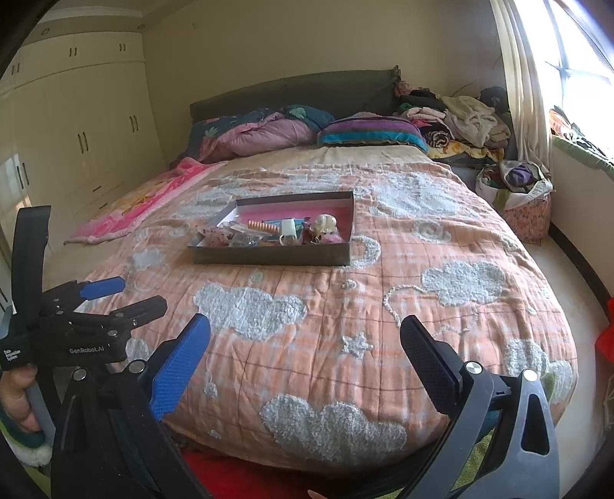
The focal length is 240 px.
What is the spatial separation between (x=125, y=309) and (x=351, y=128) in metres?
1.36

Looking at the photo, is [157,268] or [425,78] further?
[425,78]

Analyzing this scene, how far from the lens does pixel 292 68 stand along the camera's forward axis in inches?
72.39

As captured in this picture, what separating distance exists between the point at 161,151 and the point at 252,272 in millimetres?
3132

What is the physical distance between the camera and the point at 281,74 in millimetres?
1888

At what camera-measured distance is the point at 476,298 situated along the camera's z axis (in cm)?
25.9

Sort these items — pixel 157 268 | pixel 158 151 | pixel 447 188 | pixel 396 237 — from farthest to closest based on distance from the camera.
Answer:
pixel 158 151 > pixel 447 188 > pixel 157 268 > pixel 396 237

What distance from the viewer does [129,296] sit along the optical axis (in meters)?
0.36

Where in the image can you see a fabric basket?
(525, 214)

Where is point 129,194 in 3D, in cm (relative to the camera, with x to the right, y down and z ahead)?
(-118.6, -38.4, 123.4)

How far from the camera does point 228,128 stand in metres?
1.33

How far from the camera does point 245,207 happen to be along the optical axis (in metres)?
0.59

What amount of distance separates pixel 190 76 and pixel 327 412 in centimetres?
312.3

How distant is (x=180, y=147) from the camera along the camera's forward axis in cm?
246.9

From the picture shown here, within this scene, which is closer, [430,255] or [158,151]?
[430,255]

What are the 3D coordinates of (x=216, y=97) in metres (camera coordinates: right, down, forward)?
(-0.951, -1.642, 1.991)

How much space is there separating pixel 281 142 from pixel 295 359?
1.42m

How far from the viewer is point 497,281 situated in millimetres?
269
